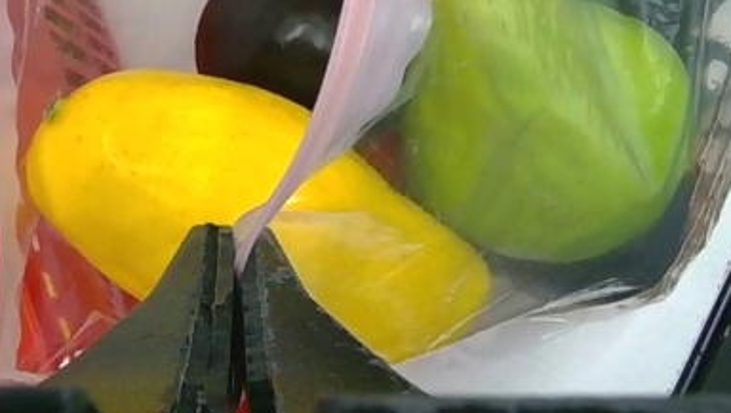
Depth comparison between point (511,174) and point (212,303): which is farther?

Of the two, point (511,174) and point (212,303), the farther is point (511,174).

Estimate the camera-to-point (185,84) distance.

Measured from the camera, point (185,84) is 180 millimeters away.

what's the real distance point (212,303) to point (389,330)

From point (212,303) to point (389,330) it is 102 millimeters.

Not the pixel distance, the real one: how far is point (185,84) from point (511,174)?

The direct distance between point (185,84) and point (511,174) works out to 80 millimeters.

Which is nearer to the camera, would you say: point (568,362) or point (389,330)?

Between point (389,330) and point (568,362), the nearer to the camera turns out to be point (389,330).

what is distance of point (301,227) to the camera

The estimated depth of point (301,227) from the camera is 181 millimeters.

